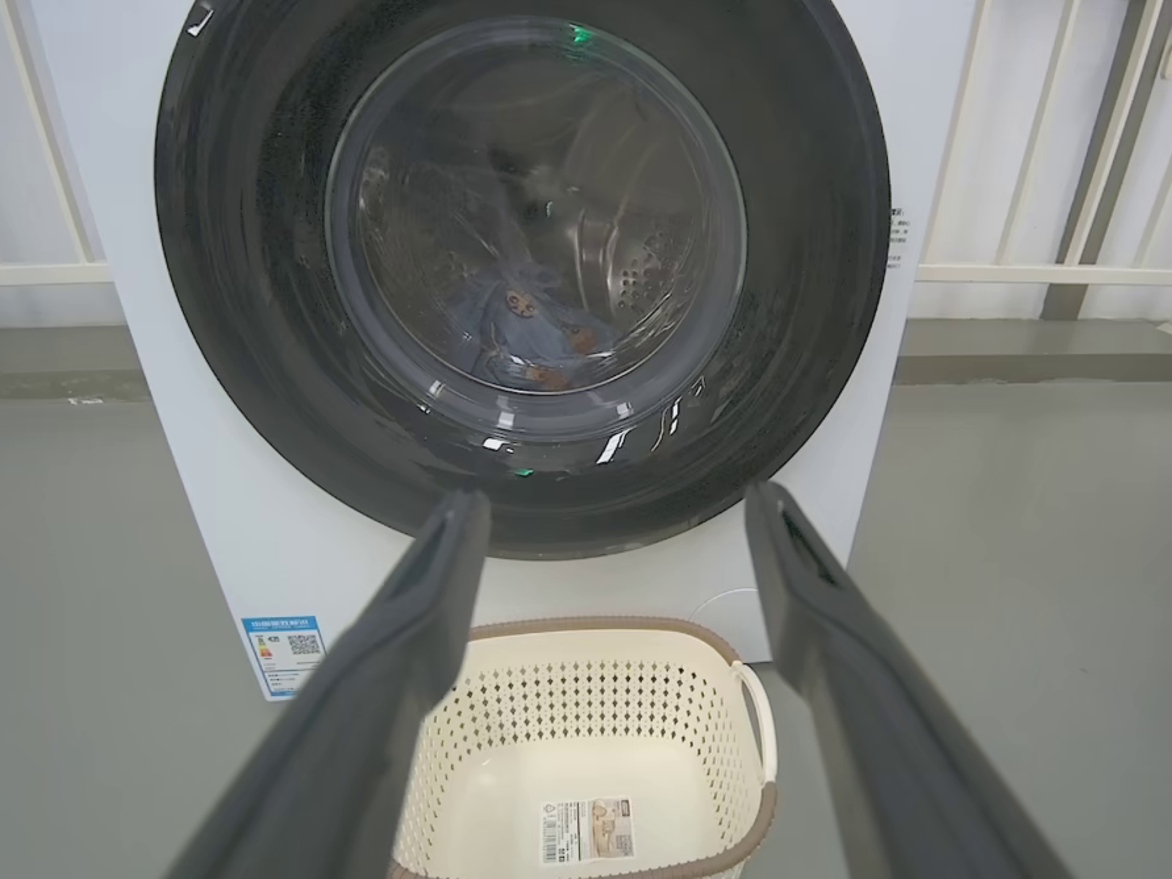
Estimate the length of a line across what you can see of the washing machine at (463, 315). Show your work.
True size: about 55.5 cm
Opposite edges: (126, 315), (904, 315)
Size in the image = 904 - 126 = 778 px
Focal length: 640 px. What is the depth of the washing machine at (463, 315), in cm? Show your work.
Distance = focal length * true size / size in the image = 640 * 55.5 / 778 = 45.7 cm
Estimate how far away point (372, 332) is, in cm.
46.8
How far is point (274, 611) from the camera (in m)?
0.548
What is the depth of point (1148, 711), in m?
0.621
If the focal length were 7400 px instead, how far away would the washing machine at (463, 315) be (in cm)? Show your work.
Distance = focal length * true size / size in the image = 7400 * 55.5 / 778 = 527.9 cm
